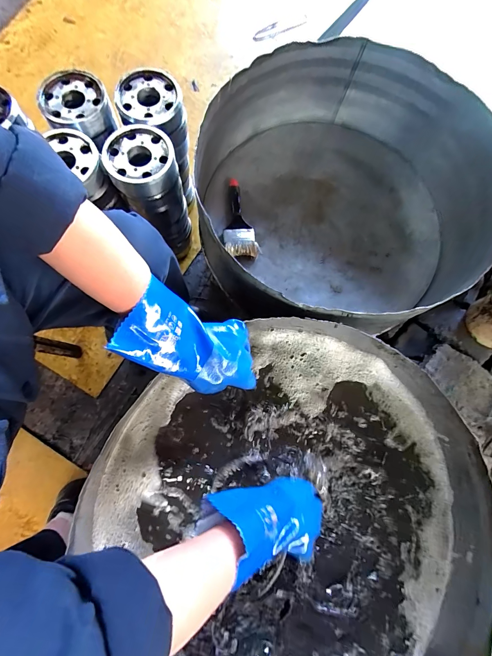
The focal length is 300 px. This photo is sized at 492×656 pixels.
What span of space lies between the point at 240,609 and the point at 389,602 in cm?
23.0

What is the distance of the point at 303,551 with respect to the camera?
404 millimetres

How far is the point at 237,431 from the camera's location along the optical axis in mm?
491

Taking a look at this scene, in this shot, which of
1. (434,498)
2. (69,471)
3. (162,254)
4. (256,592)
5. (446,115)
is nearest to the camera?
(162,254)

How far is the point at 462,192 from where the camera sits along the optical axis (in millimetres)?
658

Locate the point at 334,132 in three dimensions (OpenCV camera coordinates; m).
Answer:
(0.218, -0.487, 0.769)

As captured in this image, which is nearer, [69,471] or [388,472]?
[388,472]

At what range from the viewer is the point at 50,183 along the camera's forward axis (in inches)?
9.18

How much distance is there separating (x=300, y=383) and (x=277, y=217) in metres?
0.411

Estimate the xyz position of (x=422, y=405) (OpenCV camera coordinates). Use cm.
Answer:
(29.9, 13.3, 52.3)

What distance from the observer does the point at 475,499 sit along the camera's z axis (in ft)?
1.506

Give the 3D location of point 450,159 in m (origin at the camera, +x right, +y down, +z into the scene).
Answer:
(0.433, -0.356, 0.667)

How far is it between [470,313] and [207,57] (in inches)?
44.41

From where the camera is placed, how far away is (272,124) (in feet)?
2.453

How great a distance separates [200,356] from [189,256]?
22.27 inches

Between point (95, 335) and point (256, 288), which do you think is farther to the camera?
point (95, 335)

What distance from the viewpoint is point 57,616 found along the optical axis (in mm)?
190

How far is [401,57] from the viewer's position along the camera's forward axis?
604 mm

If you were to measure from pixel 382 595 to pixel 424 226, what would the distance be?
0.727 metres

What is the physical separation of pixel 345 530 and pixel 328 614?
0.119 metres

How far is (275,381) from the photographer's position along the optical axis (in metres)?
0.533

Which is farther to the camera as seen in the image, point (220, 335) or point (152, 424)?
point (152, 424)

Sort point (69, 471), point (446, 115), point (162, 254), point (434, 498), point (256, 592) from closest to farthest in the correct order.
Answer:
point (162, 254), point (256, 592), point (434, 498), point (446, 115), point (69, 471)
